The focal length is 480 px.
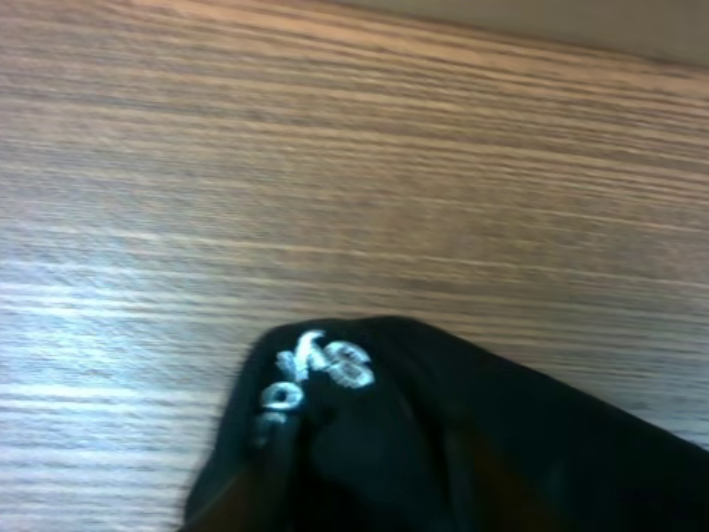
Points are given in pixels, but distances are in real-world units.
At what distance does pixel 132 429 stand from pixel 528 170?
118 millimetres

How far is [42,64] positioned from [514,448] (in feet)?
0.50

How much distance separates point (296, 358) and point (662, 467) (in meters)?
0.09

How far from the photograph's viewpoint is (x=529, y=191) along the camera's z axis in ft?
0.42

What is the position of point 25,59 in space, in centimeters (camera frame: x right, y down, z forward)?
(-8.5, -5.4, 12.9)

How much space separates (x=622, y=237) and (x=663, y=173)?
0.02 metres

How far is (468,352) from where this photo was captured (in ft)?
0.37

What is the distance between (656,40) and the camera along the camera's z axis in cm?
12.7

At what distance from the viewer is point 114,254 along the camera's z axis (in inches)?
4.68

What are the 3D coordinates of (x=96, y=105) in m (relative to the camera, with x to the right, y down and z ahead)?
(-0.066, -0.041, 0.127)

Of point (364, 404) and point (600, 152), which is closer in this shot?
point (364, 404)

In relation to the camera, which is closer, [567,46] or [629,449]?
[629,449]

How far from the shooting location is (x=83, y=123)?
0.412 ft

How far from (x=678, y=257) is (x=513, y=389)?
62mm

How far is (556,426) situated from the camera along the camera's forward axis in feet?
0.36

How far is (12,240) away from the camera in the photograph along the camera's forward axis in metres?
0.12

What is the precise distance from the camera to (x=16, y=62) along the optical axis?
0.13 meters

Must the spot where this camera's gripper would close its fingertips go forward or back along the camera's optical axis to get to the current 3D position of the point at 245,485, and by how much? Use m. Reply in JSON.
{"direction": "back", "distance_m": 0.029}

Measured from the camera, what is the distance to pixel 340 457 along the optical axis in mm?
105

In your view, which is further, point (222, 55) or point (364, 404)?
point (222, 55)

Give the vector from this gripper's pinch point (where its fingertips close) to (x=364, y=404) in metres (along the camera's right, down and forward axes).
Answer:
(-0.002, -0.003, 0.012)

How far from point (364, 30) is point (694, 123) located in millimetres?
101

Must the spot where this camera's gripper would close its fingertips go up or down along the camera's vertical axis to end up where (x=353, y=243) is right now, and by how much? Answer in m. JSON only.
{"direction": "up", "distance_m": 0.040}

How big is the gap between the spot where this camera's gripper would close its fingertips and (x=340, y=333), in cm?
2.7

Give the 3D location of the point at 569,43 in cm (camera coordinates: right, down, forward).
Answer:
(6.3, -6.5, 13.5)
